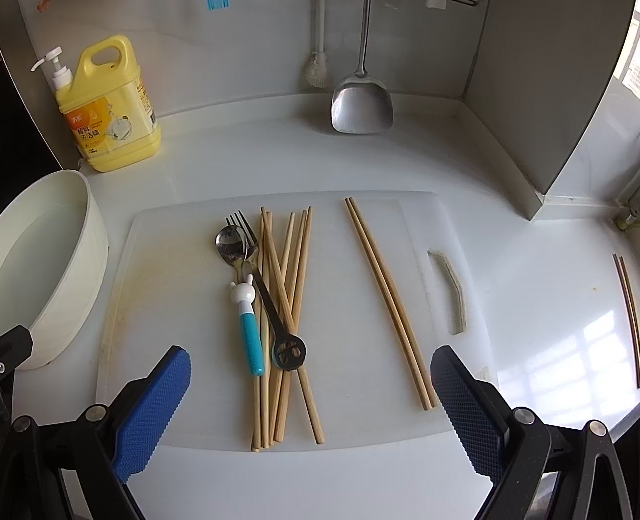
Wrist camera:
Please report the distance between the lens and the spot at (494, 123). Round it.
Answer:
16 inches, roughly.
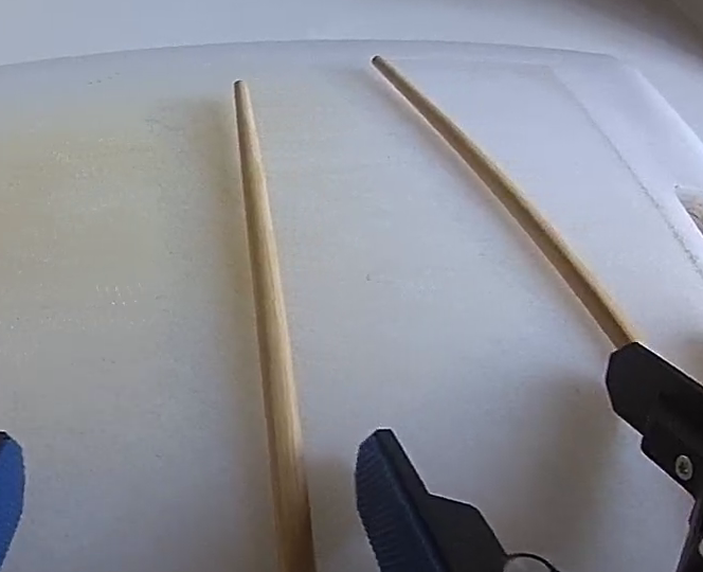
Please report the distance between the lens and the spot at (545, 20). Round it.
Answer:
12 inches, roughly.
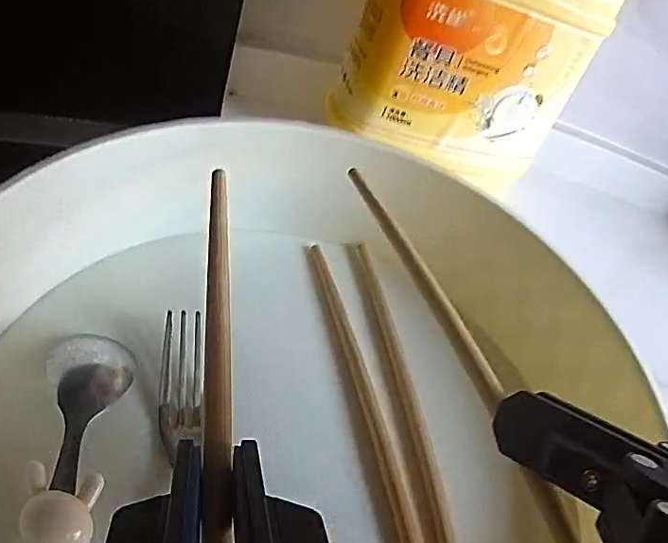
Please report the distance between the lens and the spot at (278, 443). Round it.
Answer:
8 inches, roughly.
